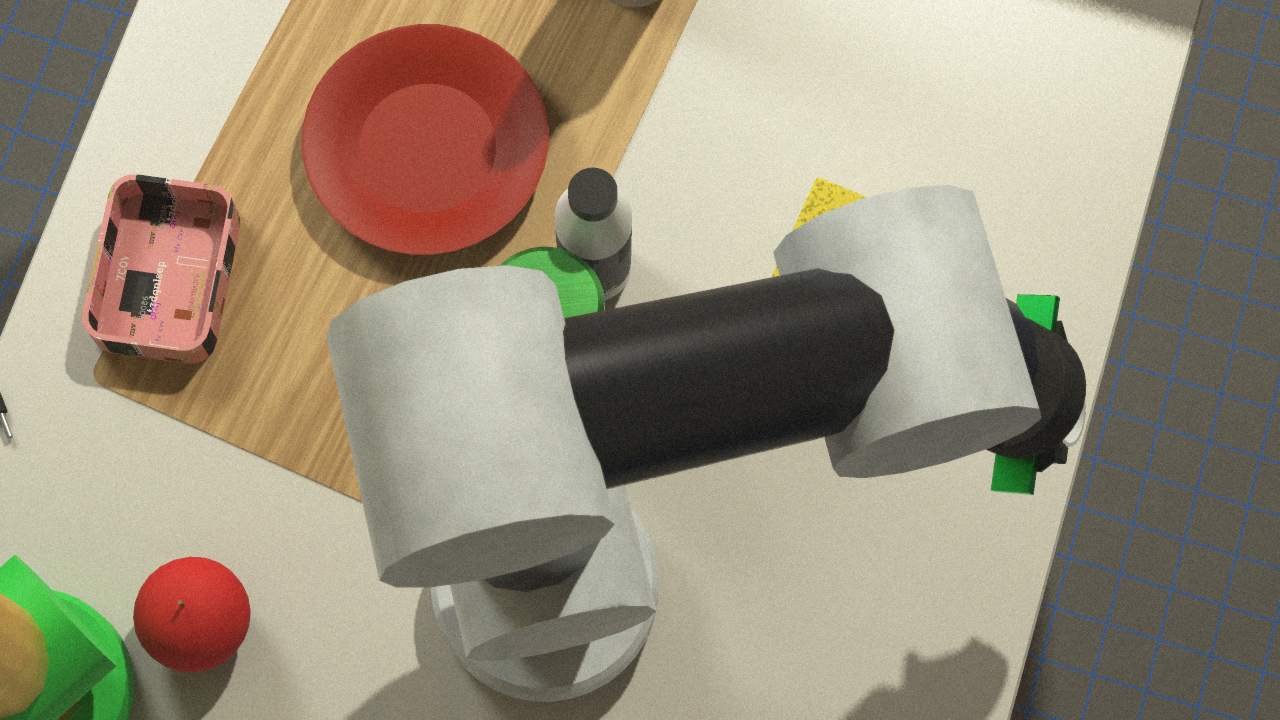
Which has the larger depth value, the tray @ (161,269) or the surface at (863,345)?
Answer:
The tray @ (161,269)
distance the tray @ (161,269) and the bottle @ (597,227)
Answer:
31 centimeters
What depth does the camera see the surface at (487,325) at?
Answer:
103 centimeters
